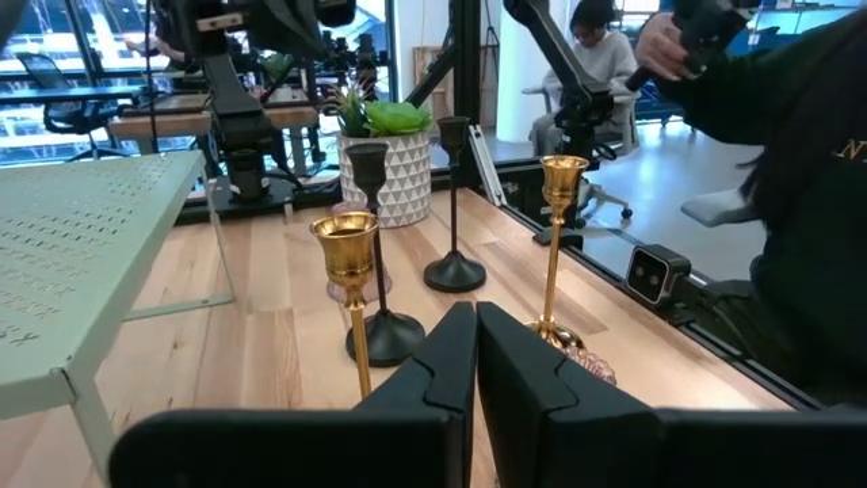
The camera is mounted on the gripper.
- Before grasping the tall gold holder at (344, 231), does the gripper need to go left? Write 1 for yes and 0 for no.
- 1
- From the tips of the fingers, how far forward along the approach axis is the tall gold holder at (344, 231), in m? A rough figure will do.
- ~0.10 m.
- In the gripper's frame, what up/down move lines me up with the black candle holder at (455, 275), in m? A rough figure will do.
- Down 0.13 m.
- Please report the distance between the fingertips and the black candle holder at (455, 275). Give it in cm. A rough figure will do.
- ~36 cm.
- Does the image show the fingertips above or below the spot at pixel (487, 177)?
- Below.
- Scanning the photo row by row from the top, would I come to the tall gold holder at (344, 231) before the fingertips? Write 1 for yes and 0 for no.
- 1.
